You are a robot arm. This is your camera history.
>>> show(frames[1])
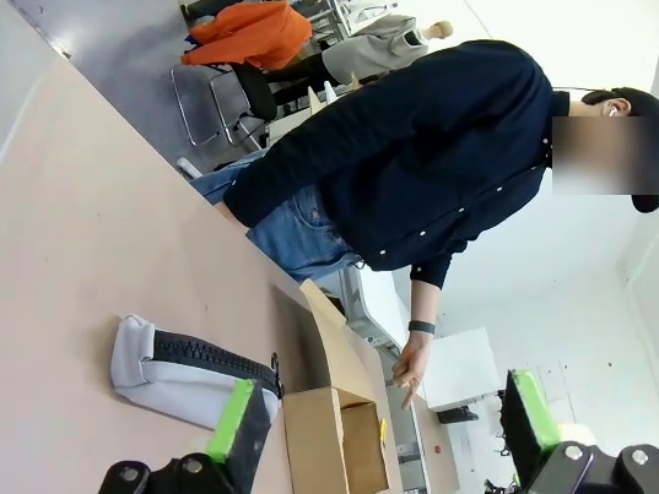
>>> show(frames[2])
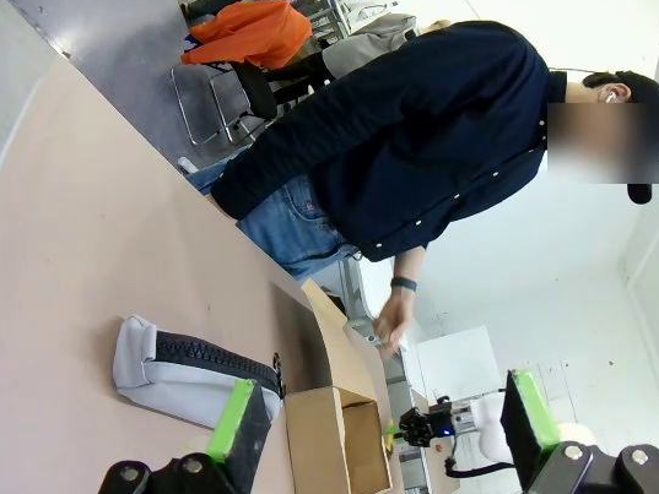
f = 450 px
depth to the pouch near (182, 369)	363 mm
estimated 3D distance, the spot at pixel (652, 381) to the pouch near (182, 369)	3662 mm
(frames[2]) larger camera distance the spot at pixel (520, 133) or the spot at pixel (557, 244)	the spot at pixel (557, 244)
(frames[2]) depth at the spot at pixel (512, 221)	2754 mm
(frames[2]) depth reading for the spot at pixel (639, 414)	2656 mm
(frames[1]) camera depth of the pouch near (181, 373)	364 mm
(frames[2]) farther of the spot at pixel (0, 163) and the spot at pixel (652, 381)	the spot at pixel (652, 381)
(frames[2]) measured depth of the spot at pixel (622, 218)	2672 mm
